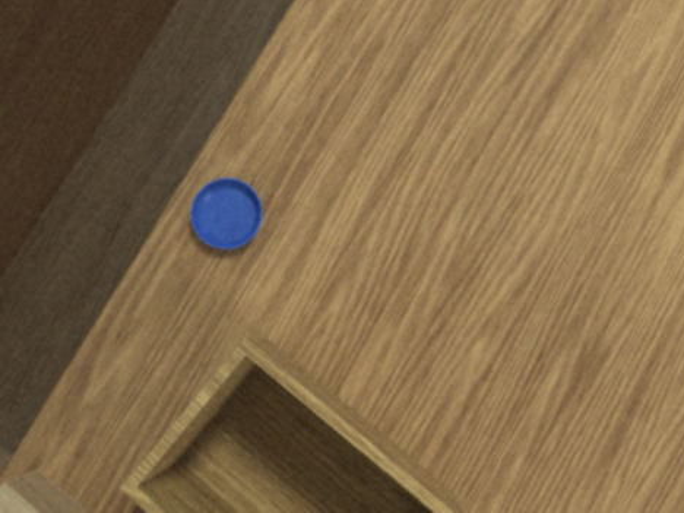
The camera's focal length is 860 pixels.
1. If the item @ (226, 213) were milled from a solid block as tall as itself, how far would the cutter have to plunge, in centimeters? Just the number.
0.9
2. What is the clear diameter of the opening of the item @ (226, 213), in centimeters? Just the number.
4.8
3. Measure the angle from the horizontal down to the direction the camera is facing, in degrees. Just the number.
84
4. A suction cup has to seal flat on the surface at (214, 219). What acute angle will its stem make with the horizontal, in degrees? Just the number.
90
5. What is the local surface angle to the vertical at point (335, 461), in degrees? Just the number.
90
